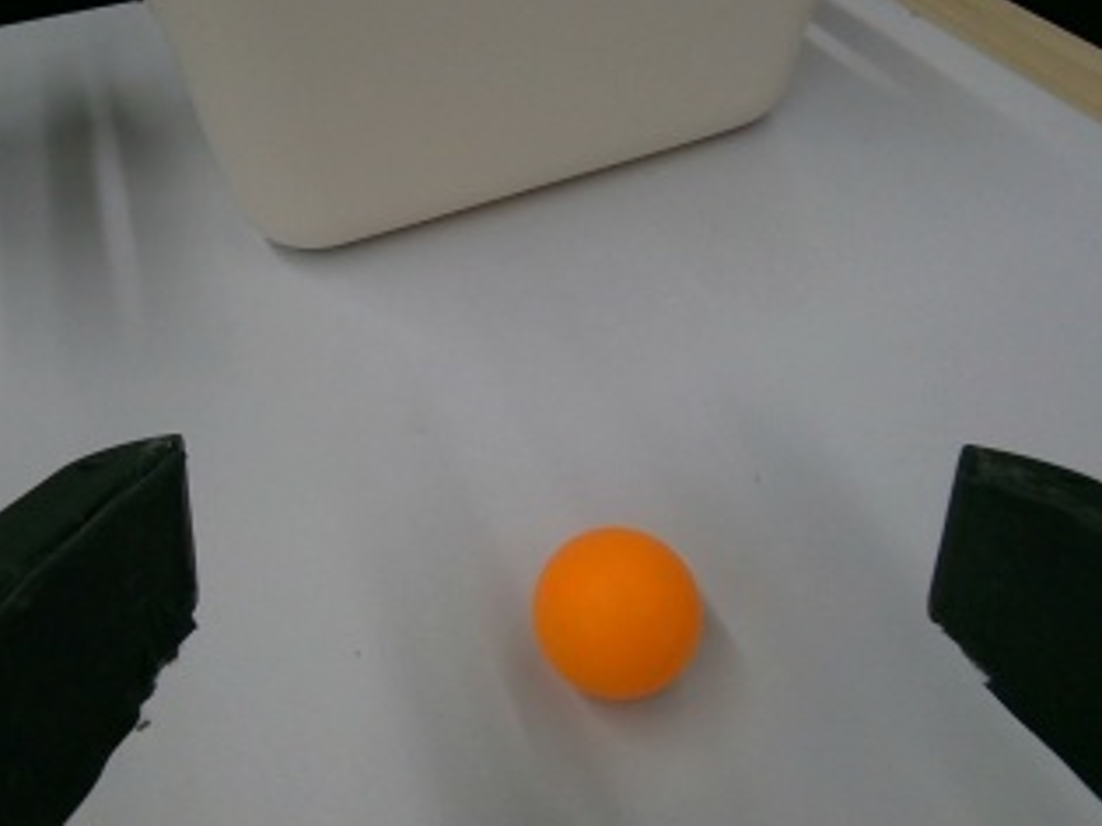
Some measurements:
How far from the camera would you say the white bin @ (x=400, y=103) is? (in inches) about 9.9 in
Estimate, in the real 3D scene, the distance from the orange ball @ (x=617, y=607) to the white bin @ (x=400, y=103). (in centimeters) about 17.7 cm
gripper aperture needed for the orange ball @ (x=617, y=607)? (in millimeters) about 37 mm
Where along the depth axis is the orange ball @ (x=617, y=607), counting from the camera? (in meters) about 0.168 m
